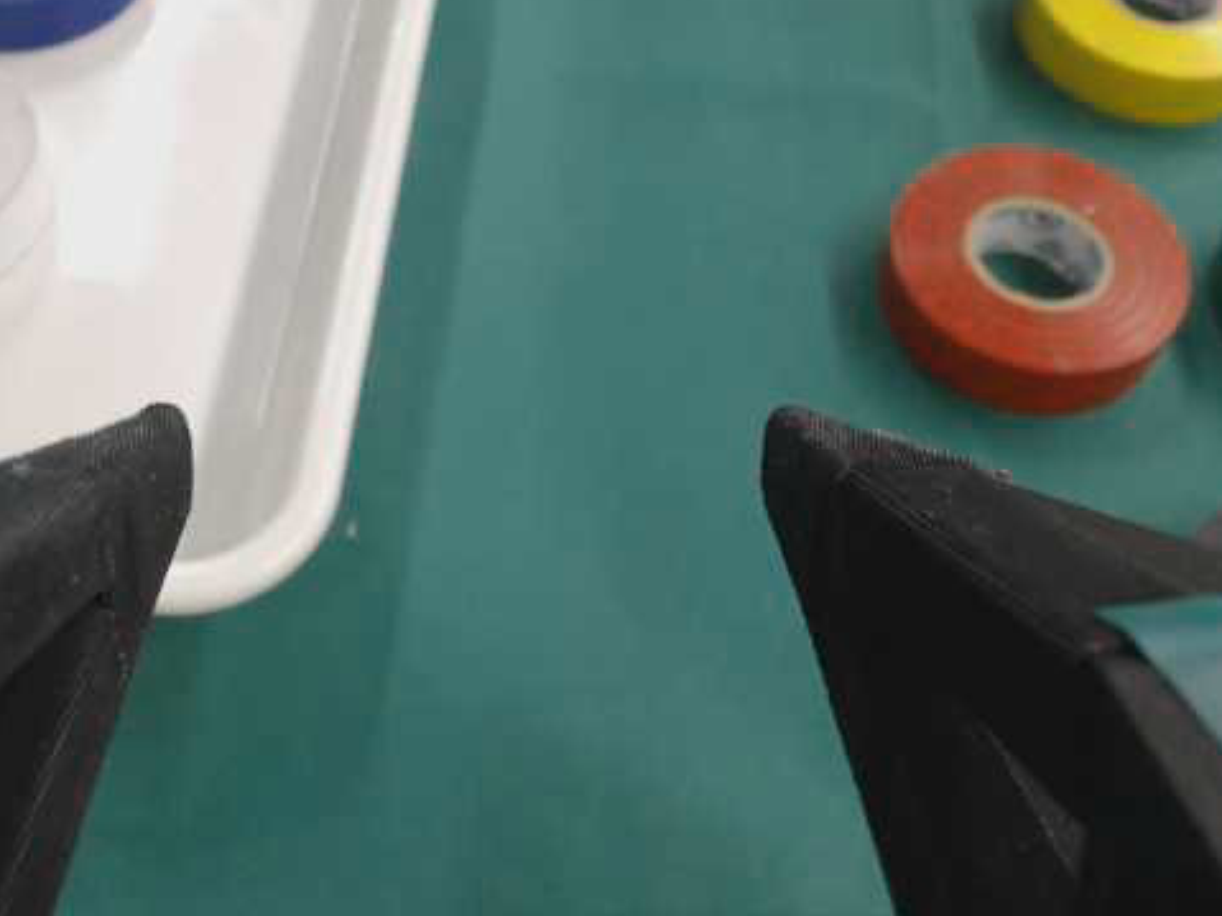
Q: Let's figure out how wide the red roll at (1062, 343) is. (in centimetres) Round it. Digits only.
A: 7
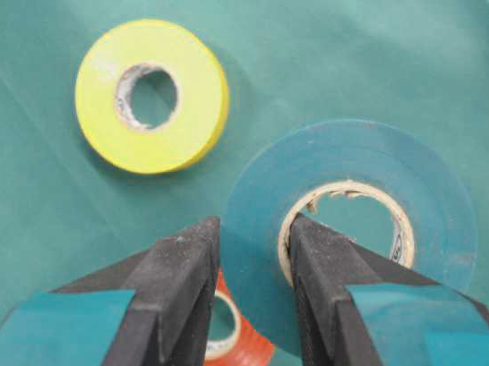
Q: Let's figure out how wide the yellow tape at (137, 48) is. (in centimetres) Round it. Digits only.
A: 8
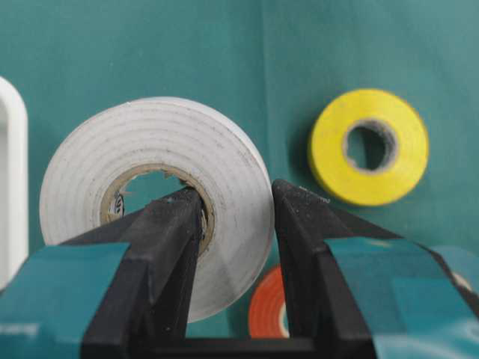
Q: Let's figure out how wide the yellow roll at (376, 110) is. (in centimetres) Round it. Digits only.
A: 7
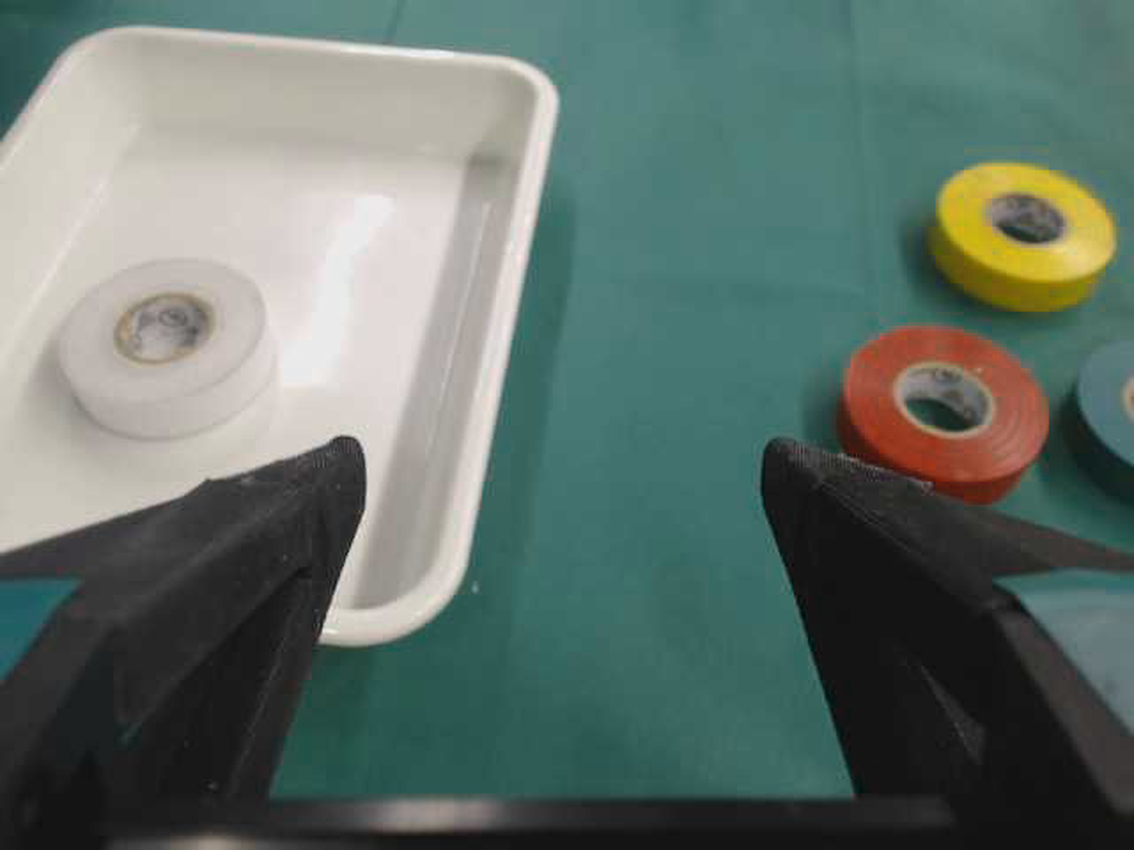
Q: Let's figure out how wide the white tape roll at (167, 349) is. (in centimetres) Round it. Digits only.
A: 7
